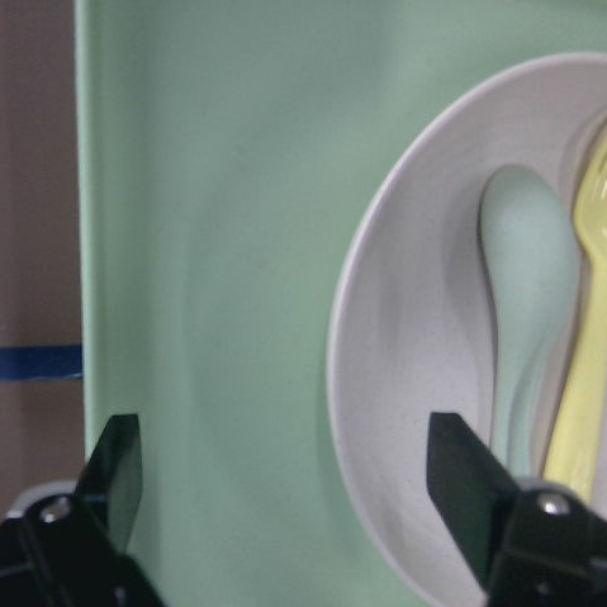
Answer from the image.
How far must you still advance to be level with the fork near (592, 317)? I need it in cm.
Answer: 7.2 centimeters
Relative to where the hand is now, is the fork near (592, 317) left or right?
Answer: right
